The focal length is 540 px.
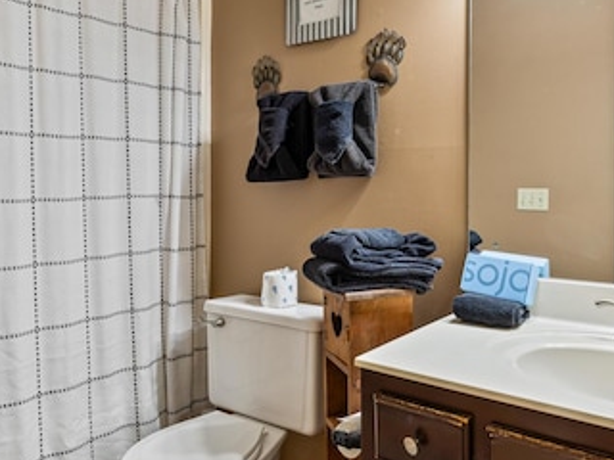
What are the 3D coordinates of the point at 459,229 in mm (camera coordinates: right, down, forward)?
(442, -7, 1556)

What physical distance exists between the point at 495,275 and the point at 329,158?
0.58m

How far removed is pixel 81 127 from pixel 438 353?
1.38 meters

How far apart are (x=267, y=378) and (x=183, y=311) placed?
0.55m

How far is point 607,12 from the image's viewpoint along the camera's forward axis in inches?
50.4

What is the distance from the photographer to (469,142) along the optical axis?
4.94ft

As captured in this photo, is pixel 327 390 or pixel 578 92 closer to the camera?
pixel 578 92

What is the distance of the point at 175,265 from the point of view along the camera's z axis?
2125 mm

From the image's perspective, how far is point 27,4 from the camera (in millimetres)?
1675

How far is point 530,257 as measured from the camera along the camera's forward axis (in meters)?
1.40

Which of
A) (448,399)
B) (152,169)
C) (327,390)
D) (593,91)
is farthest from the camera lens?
(152,169)

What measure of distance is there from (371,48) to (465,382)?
1.09 meters

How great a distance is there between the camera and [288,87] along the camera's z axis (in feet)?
6.31

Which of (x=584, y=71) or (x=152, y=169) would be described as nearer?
(x=584, y=71)

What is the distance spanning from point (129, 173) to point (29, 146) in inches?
13.8

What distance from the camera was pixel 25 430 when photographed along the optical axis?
1770mm

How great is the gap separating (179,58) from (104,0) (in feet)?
1.09

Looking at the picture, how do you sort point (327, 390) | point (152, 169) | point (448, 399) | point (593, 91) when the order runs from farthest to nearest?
point (152, 169) → point (327, 390) → point (593, 91) → point (448, 399)

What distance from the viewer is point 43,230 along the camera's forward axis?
176 centimetres

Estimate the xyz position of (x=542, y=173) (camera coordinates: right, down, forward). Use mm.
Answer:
(618, -152, 1396)

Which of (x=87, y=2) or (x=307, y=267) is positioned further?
(x=87, y=2)

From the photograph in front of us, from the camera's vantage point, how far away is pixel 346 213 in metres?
1.81

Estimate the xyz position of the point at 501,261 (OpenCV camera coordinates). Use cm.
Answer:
(51, 8, 140)
